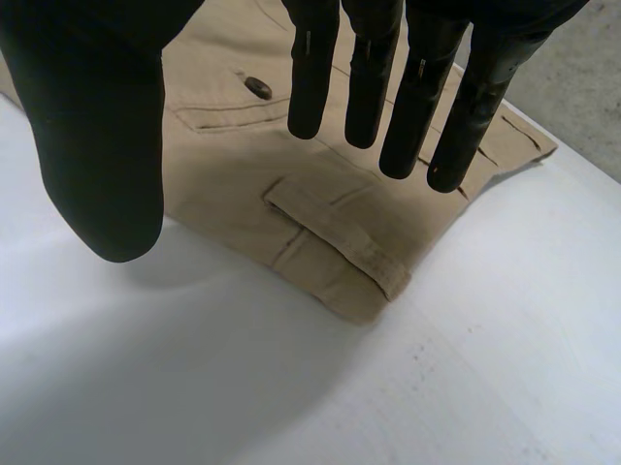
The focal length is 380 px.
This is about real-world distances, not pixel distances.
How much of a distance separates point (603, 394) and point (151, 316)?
192 mm

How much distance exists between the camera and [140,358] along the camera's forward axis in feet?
0.353

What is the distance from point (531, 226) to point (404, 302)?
158mm

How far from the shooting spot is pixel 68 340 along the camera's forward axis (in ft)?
0.343

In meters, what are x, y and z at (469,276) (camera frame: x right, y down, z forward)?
(0.081, 0.024, 0.191)

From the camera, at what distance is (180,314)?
120mm

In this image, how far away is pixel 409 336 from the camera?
147 millimetres

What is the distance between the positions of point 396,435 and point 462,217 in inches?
5.90

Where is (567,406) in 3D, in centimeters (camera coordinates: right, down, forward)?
(10.6, 7.2, 15.4)

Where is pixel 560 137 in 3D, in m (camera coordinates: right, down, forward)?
(0.376, -0.137, 0.562)

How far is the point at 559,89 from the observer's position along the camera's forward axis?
54.9 cm

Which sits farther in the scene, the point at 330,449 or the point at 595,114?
the point at 595,114

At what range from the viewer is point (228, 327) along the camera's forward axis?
0.402ft

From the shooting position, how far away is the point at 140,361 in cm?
10.7

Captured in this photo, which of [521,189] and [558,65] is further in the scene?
[558,65]

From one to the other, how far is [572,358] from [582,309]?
49 mm

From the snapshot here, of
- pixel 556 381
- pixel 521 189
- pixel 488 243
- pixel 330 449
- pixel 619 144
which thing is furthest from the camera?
pixel 619 144

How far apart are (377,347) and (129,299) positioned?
0.281 ft

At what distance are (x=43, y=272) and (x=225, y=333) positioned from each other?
0.058m

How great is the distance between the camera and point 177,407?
103mm

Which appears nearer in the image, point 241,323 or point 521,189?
point 241,323

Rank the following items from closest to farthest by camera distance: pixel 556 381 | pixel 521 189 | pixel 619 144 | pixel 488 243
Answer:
1. pixel 556 381
2. pixel 488 243
3. pixel 521 189
4. pixel 619 144

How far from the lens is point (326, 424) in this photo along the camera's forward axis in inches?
4.43
